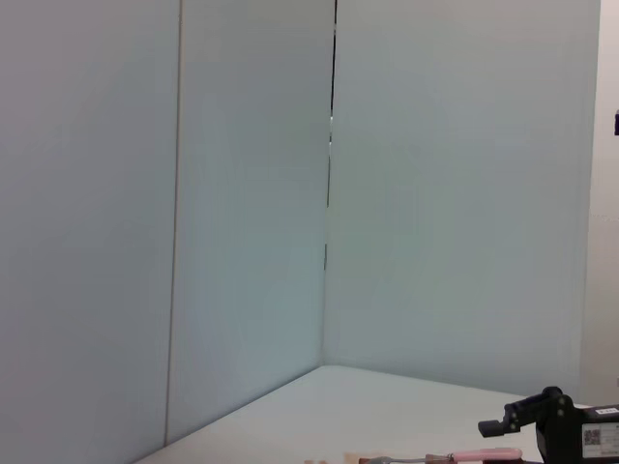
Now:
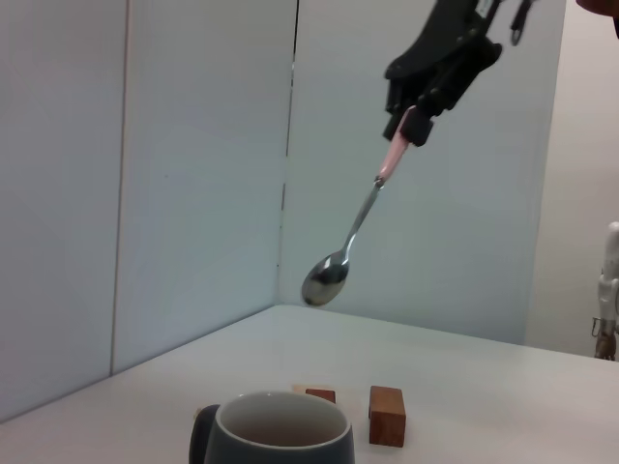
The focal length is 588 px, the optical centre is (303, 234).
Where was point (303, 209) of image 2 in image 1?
[344, 268]
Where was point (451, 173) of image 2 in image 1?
[492, 229]
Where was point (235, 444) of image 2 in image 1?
out of view
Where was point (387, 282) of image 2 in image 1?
[433, 340]
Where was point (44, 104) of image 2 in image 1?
[105, 187]
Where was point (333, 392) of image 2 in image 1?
[387, 461]
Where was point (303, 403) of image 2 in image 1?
out of view
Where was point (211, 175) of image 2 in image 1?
[256, 240]
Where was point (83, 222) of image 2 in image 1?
[139, 294]
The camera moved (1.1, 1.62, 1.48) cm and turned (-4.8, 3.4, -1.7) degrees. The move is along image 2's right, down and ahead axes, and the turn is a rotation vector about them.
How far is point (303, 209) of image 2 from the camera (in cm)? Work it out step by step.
In image 1: (344, 268)
Lens distortion: small
With the camera's turn undone = (344, 268) rotated by (4.8, -3.4, 1.7) degrees = (309, 219)
Disparity in y = 219 - 209 = 10 px
Pixels from centre = 219 - 234 = -15 px
Depth = (focal length * move down - pixels from centre * move ahead) / disparity = (588 * 1.62 - (-15) * 1.48) / 10 = (952.56 - (-22.2)) / 10 = 974.76 / 10 = 97.5 cm
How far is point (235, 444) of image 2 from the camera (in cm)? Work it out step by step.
In image 1: out of view, so can't triangulate
Depth ~ 30.8 cm
